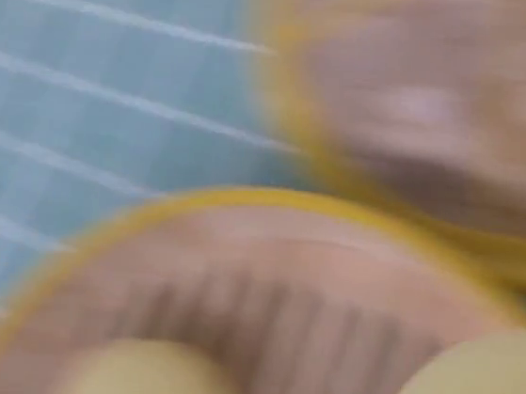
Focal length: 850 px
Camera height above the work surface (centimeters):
28.9
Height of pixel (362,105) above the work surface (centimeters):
2.2
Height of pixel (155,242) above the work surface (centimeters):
4.9
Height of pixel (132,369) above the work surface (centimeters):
5.9
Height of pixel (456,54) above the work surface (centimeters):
2.5
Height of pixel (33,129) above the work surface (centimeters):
0.0
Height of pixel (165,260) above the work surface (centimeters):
3.4
